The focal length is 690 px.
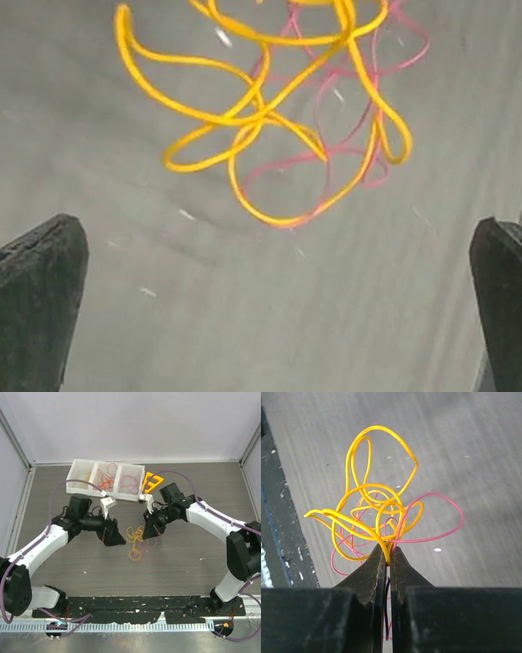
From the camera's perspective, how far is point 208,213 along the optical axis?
0.296 m

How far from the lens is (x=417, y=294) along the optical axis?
337 mm

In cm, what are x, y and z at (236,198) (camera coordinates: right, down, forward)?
(-1.0, 0.1, 30.1)

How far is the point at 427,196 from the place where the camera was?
344mm

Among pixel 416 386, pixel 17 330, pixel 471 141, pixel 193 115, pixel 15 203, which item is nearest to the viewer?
pixel 17 330

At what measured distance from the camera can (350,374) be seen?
1.041ft

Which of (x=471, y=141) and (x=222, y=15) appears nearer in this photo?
(x=222, y=15)

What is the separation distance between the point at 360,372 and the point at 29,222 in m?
0.160

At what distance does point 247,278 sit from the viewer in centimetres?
30.1

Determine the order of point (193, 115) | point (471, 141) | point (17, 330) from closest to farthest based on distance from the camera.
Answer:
point (17, 330)
point (193, 115)
point (471, 141)

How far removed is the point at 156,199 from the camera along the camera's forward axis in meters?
0.287

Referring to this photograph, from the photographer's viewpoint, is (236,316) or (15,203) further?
(236,316)

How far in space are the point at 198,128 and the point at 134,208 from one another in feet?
0.144

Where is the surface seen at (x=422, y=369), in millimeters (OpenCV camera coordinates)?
(78, 83, 334)

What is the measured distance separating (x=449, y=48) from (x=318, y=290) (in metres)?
0.150

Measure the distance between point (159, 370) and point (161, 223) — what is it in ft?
0.191

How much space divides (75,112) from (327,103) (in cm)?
11.6

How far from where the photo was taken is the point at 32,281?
119 millimetres

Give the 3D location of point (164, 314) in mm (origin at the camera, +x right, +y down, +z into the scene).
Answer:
(-38, 47, 285)

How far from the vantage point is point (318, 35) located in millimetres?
326

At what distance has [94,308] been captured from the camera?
27.4cm

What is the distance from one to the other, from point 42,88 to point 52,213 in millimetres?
49

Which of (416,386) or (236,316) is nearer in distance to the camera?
(236,316)
